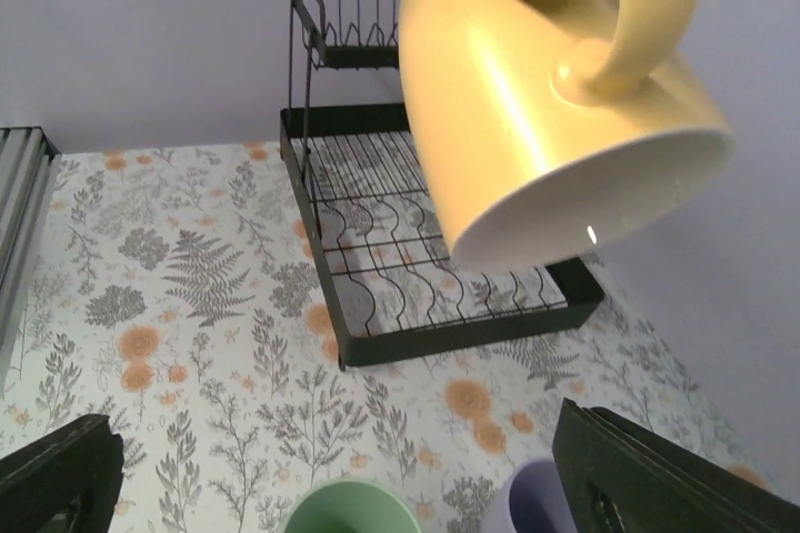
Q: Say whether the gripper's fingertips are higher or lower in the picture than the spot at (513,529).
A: higher
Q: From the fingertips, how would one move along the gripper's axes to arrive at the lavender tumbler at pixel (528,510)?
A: 14.6 centimetres right, 26.8 centimetres down, 19.6 centimetres forward
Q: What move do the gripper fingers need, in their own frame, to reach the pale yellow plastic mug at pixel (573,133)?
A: 5.1 centimetres right, 5.3 centimetres up, 4.2 centimetres forward
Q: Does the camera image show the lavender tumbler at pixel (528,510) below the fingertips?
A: yes
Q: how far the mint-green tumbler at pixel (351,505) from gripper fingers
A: 24.9 centimetres
